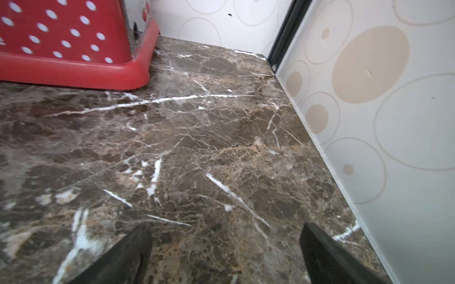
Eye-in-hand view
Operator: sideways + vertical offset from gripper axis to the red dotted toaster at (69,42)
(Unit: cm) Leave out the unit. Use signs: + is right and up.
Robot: -15.9, 10.0
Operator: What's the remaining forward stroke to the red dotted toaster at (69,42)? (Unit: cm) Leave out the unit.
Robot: 12.0
